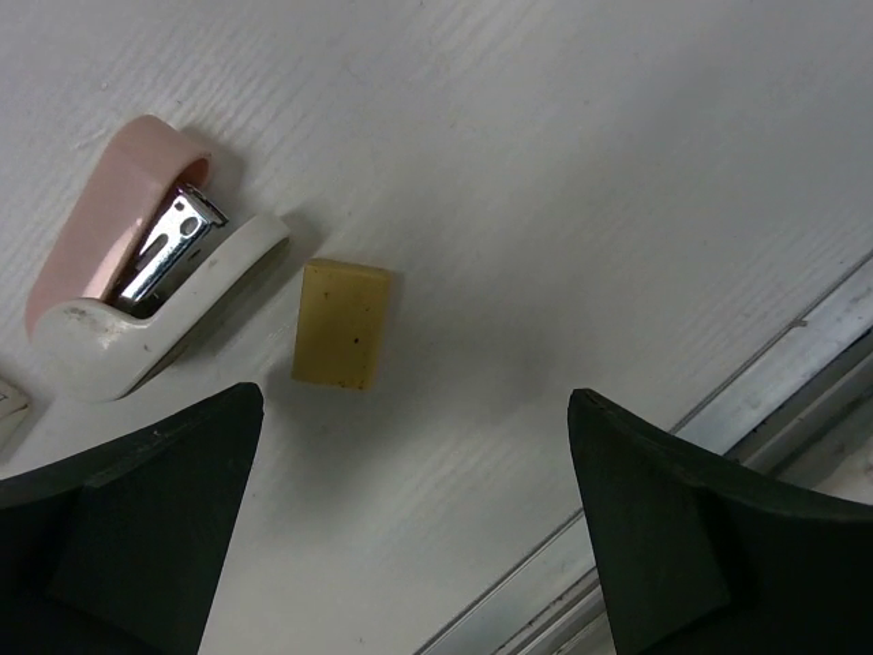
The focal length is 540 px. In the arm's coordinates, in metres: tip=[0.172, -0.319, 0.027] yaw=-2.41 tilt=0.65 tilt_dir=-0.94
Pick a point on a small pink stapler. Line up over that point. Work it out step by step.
Small pink stapler: pixel (131, 276)
Spot straight below the gripper: (410, 387)
Error right in the picture ≈ -0.066 m
Error up in the picture ≈ 0.035 m
Picture right, in the arm's axes = (cos(yaw), sin(yaw)) = (cos(-2.41), sin(-2.41)) = (-0.744, -0.668)
Picture up, in the arm's axes = (-sin(yaw), cos(yaw)) = (0.668, -0.744)
Move = error right × picture right + error up × picture up = -0.066 × (-0.744, -0.668) + 0.035 × (0.668, -0.744) = (0.072, 0.018) m
Goal = tip + move = (0.172, -0.319) + (0.072, 0.018) = (0.244, -0.301) m
Distance to move = √(0.072² + 0.018²) = 0.074 m
Lined up before the move (within 0.02 m)? 0.074 ≥ 0.02, so no
